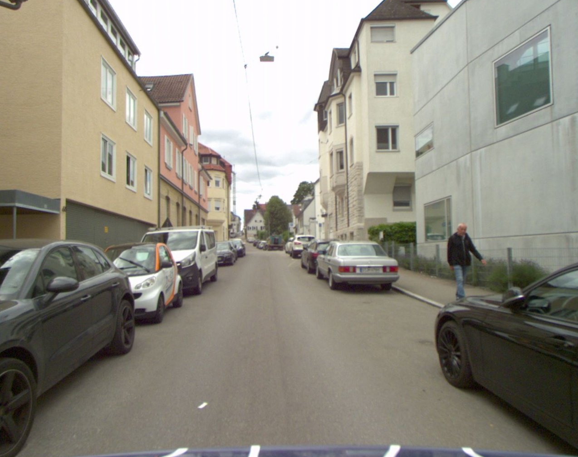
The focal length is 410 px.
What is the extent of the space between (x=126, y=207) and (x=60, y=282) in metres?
13.0

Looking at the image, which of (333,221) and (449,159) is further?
(333,221)

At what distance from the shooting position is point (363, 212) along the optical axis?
85.3 feet

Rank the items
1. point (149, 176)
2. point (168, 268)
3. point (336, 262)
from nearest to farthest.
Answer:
point (168, 268)
point (336, 262)
point (149, 176)

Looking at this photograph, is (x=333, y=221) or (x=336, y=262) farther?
(x=333, y=221)

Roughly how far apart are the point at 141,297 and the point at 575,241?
10269 mm

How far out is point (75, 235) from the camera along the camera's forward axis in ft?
40.9

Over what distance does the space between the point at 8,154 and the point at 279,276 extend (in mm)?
10342

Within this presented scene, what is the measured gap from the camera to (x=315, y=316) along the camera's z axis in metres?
8.60

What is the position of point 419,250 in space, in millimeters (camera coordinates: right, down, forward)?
(5773, 1036, 19233)

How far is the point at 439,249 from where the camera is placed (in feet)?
47.7

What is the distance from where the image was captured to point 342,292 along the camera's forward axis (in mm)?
12345

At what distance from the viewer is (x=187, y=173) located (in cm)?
2976

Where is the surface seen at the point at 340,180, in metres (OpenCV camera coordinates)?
(3.44, -3.35, 29.84)

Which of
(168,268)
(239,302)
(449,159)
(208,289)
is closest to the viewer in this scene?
(168,268)

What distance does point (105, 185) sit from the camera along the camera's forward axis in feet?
46.8

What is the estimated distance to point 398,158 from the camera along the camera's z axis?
2464cm

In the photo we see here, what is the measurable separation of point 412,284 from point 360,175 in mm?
13577

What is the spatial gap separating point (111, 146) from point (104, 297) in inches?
461

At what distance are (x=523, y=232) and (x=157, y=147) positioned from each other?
17.0 meters

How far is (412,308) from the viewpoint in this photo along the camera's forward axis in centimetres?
980

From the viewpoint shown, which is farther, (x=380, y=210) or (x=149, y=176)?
(x=380, y=210)

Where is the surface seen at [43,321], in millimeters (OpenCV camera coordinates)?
(-2208, 831, 3503)
